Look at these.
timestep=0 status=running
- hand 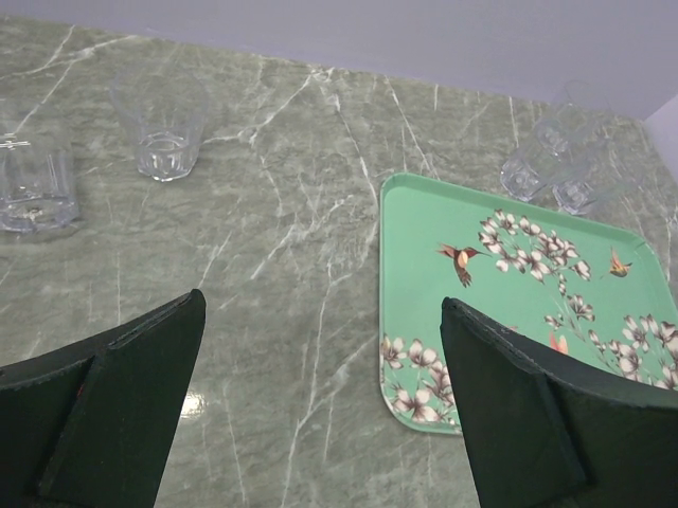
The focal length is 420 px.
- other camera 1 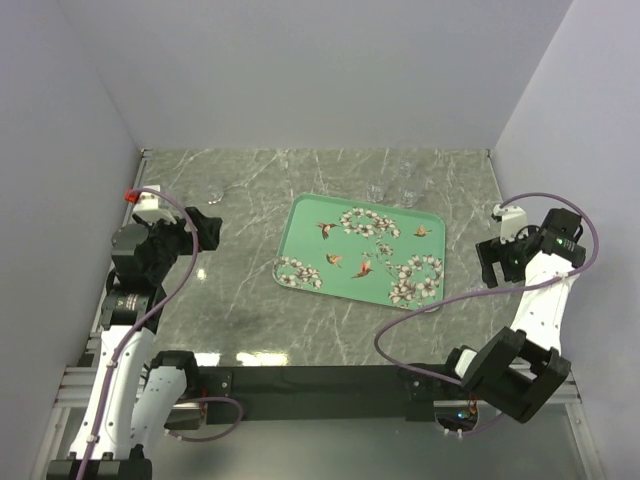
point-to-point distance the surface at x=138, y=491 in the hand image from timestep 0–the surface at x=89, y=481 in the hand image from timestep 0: 24 mm
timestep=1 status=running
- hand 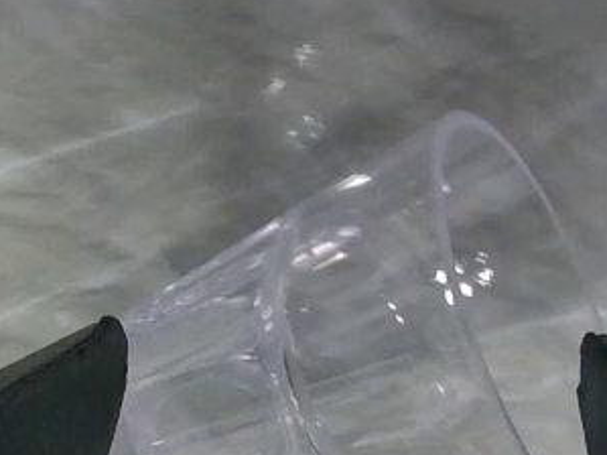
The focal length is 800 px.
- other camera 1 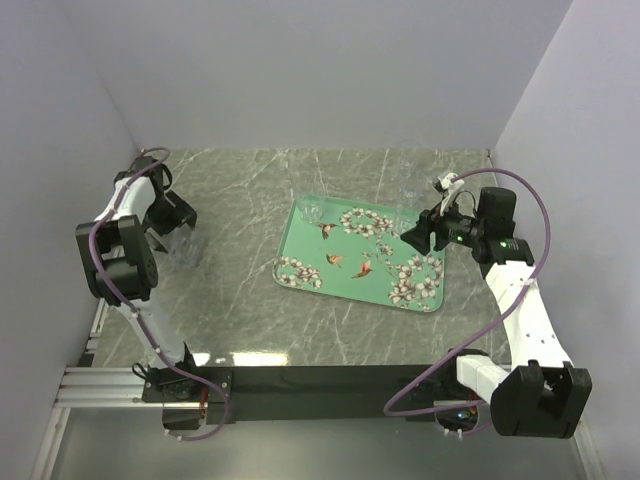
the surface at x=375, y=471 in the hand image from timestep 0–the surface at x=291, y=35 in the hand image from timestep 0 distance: 543 mm
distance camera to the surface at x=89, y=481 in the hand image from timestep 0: 83 mm
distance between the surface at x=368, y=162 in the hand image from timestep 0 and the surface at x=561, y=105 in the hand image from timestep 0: 432 mm
